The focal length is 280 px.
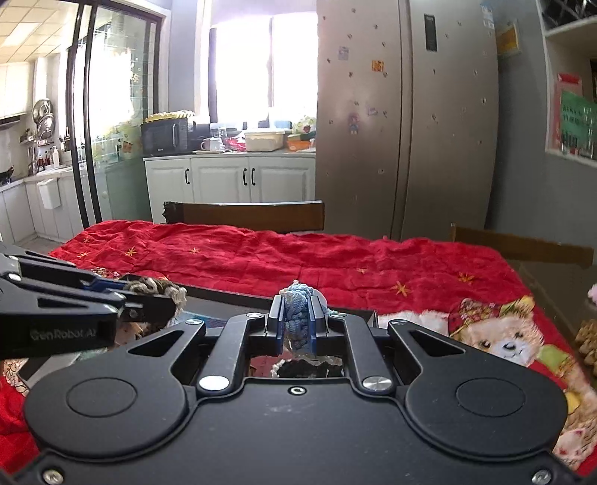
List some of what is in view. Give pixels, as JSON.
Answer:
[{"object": "blue-and-white knitted scrunchie", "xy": [297, 313]}]

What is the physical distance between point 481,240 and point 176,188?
6.306ft

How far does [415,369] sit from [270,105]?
220.3cm

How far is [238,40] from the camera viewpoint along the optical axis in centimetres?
185.1

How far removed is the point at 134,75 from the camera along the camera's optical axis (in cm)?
170.4

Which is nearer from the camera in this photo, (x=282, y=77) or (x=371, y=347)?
(x=371, y=347)

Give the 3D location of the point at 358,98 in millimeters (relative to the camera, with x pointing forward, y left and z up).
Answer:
(1133, -275, 619)

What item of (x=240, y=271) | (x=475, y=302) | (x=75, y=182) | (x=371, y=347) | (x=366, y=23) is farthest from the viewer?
(x=75, y=182)

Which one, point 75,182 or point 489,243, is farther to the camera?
point 75,182

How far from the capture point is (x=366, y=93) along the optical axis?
111.7 centimetres

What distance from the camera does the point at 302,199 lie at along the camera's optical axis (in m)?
1.733

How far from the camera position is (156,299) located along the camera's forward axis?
0.157 m

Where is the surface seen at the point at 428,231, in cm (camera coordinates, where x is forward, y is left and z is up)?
(127.7, -65.1, 1.7)

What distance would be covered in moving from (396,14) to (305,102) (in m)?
1.082

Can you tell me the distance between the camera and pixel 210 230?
0.535 meters

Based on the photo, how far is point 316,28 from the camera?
1.033 meters

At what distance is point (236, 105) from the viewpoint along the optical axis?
2070mm

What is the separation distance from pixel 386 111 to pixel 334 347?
125.9cm
